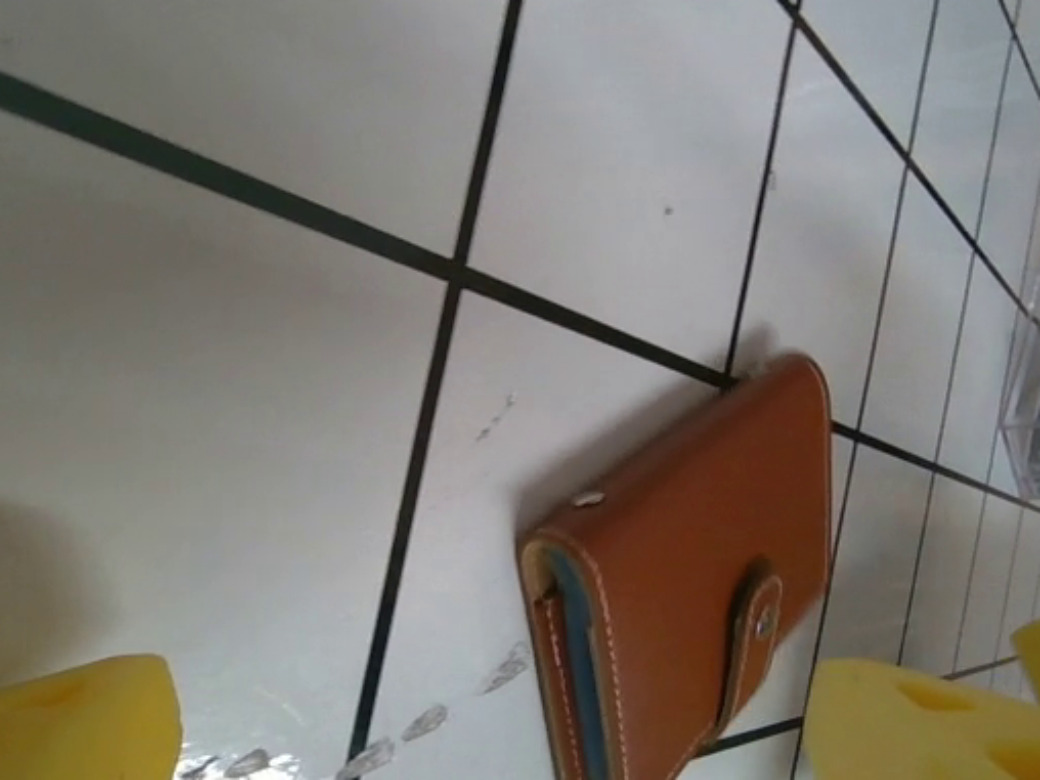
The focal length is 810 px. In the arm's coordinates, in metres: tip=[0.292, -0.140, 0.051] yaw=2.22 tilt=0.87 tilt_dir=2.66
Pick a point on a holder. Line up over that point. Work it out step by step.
Holder: at (690, 590)
Spot straight below the gripper: (289, 601)
Offset right in the image ≈ 0.091 m
Offset up in the image ≈ -0.019 m
Image right, in the arm's axes = (cos(yaw), sin(yaw)) = (cos(2.22), sin(2.22)) = (-0.605, 0.797)
Image up, in the arm's axes = (-sin(yaw), cos(yaw)) = (-0.797, -0.605)
Move = offset right · image right + offset up · image up = 0.091 · (-0.605, 0.797) + (-0.019) · (-0.797, -0.605) = (-0.040, 0.084) m
Goal = tip + move = (0.292, -0.140) + (-0.040, 0.084) = (0.252, -0.056) m
Distance to move = √((-0.040)² + 0.084²) = 0.093 m
Lined up already (within 0.02 m)? 0.093 ≥ 0.02, so no
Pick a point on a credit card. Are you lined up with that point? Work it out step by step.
Credit card: at (582, 686)
Spot straight below the gripper: (289, 601)
Offset right in the image ≈ 0.062 m
Offset up in the image ≈ -0.034 m
Image right, in the arm's axes = (cos(yaw), sin(yaw)) = (cos(2.22), sin(2.22)) = (-0.605, 0.797)
Image up, in the arm's axes = (-sin(yaw), cos(yaw)) = (-0.797, -0.605)
Move = offset right · image right + offset up · image up = 0.062 · (-0.605, 0.797) + (-0.034) · (-0.797, -0.605) = (-0.010, 0.070) m
Goal = tip + move = (0.292, -0.140) + (-0.010, 0.070) = (0.282, -0.070) m
Distance to move = √((-0.010)² + 0.070²) = 0.071 m
Lined up (within 0.02 m)? 0.071 ≥ 0.02, so no
